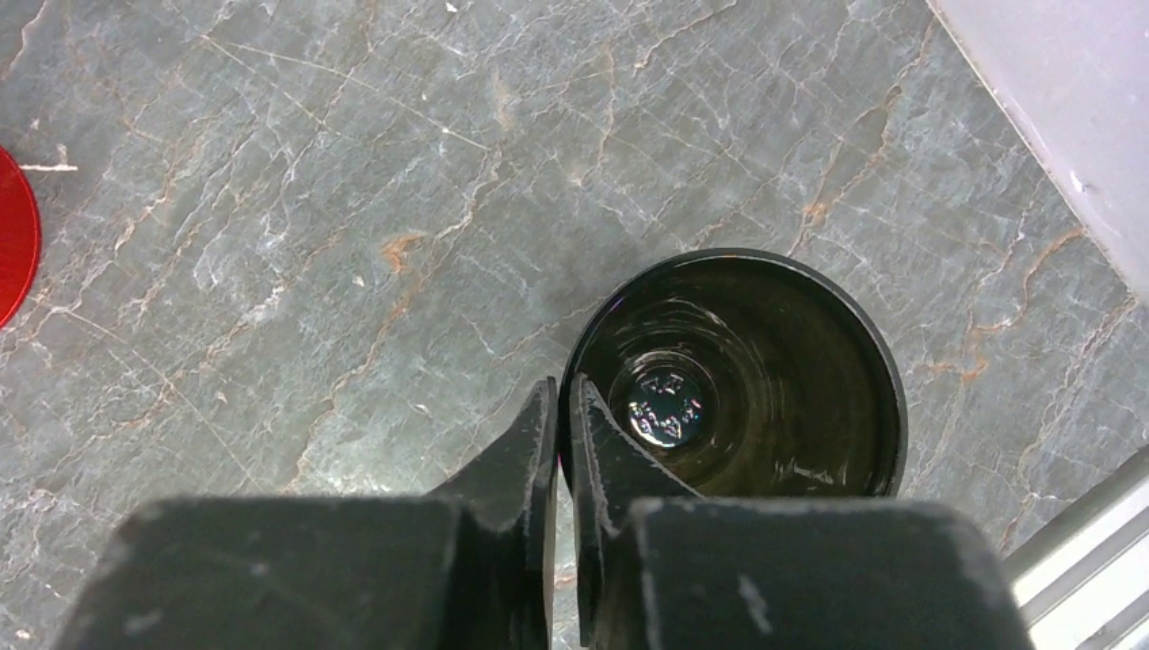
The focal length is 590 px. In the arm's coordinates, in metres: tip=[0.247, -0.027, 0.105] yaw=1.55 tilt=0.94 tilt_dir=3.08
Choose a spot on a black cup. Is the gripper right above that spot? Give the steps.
Black cup: pixel (732, 355)
Going straight down, the gripper lands at: (556, 379)
Offset right in the image ≈ 0.059 m
Offset up in the image ≈ 0.009 m
Image right, in the arm's axes = (cos(yaw), sin(yaw)) = (cos(1.55), sin(1.55)) = (0.021, 1.000)
Image up, in the arm's axes = (-sin(yaw), cos(yaw)) = (-1.000, 0.021)
Move = offset right * image right + offset up * image up = 0.059 * (0.021, 1.000) + 0.009 * (-1.000, 0.021) = (-0.008, 0.059) m
New position = tip + move = (0.247, -0.027) + (-0.008, 0.059) = (0.239, 0.032) m
Length of the move = sqrt((-0.008)^2 + 0.059^2) = 0.060 m
Lined up (within 0.02 m)? 0.060 >= 0.02, so no
